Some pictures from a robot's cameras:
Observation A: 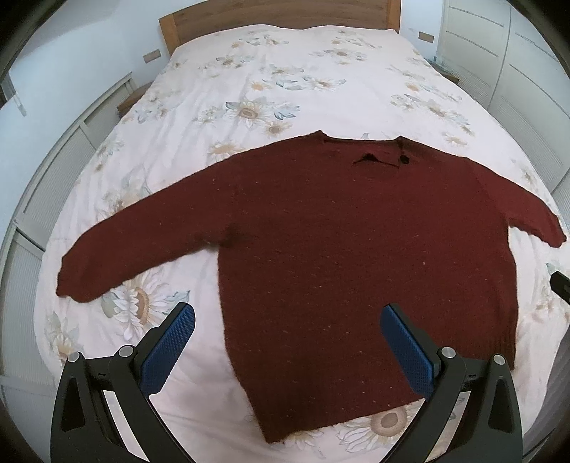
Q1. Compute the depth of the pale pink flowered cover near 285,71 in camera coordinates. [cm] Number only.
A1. 64.6

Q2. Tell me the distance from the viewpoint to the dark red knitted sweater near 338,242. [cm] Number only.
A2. 28.6

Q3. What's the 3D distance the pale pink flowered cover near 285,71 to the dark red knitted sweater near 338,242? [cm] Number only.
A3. 74.1

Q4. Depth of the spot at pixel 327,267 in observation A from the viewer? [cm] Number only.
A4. 27.1

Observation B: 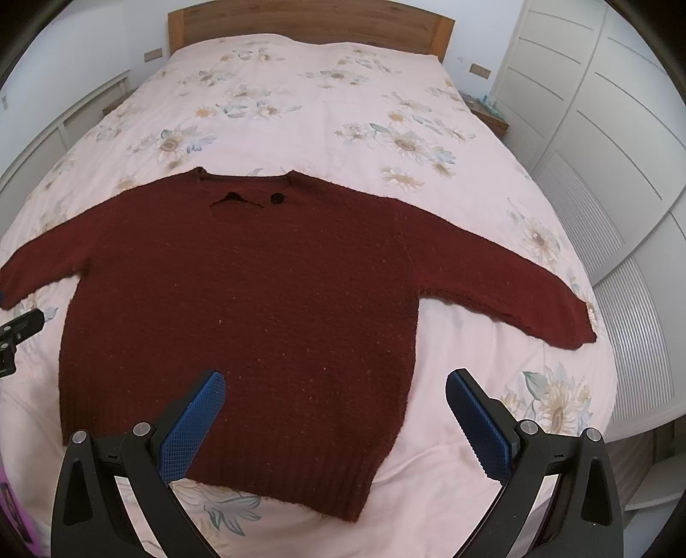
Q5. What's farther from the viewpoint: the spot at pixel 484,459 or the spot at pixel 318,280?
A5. spot at pixel 318,280

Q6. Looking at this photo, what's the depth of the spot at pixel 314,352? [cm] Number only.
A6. 27.8

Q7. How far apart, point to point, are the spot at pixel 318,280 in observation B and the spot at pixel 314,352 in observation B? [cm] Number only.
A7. 9.0

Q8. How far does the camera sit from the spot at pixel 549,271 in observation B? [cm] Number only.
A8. 39.9

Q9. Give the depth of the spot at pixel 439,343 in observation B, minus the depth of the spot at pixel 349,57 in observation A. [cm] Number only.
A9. -42.5

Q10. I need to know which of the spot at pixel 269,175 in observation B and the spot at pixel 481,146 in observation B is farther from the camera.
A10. spot at pixel 481,146 in observation B

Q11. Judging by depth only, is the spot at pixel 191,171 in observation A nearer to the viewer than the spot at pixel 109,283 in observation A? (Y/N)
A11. N

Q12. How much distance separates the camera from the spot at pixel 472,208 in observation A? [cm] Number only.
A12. 29.0

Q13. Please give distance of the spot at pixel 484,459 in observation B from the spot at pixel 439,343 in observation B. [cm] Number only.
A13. 25.1

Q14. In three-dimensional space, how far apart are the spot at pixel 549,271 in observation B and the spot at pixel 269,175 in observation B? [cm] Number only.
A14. 56.1

